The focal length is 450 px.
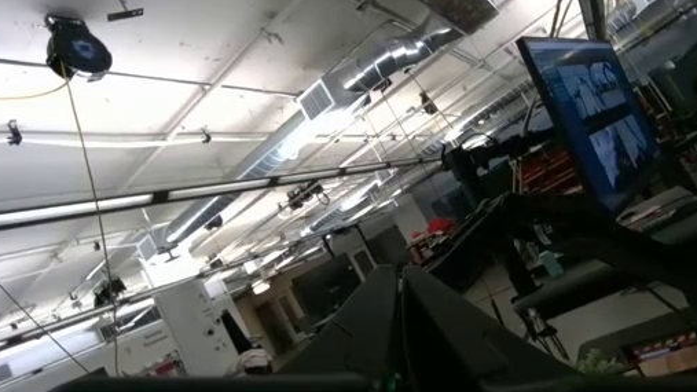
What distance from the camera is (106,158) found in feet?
11.44

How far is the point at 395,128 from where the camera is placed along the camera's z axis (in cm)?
532.2

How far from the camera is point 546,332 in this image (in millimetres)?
1070

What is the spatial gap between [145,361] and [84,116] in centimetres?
263.5

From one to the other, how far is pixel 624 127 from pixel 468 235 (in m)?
0.89

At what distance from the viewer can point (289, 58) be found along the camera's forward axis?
3.55 m

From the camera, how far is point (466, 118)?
523.0cm

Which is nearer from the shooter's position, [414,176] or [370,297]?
[370,297]

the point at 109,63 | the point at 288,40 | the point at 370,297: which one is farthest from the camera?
the point at 288,40

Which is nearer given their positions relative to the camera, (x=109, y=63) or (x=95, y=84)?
(x=109, y=63)

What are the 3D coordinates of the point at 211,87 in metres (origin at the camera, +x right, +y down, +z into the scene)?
(-1.025, -0.809, 3.360)

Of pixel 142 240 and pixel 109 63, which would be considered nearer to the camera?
pixel 109 63

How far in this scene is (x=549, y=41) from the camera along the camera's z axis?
98.0 cm

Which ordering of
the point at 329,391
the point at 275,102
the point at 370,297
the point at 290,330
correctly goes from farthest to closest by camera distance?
the point at 290,330
the point at 275,102
the point at 370,297
the point at 329,391

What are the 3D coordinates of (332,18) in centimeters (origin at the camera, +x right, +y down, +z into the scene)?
(-12.3, -132.8, 336.8)

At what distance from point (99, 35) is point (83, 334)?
3.27m

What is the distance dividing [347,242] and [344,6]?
99.16 inches

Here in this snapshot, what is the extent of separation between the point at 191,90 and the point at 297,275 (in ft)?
7.57

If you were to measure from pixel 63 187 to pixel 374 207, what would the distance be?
301.9 cm

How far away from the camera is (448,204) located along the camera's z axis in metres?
4.85

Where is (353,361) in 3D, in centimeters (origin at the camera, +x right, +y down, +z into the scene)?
(0.1, 2.3, 6.1)

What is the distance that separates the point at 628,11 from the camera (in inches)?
173.00

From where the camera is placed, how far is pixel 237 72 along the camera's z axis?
3368 mm
